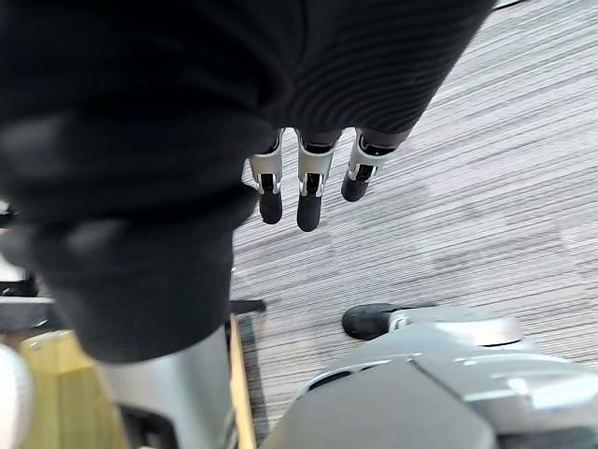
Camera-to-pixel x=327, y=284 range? Approximately 588 millimetres.
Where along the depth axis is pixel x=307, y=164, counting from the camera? It's roughly 134 millimetres from the lens.
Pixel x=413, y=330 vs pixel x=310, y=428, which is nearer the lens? That's pixel x=310, y=428.
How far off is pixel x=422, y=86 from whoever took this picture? Estimated at 69 millimetres.
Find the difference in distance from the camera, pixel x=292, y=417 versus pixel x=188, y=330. Pixel x=292, y=417 is farther by 58 millimetres.
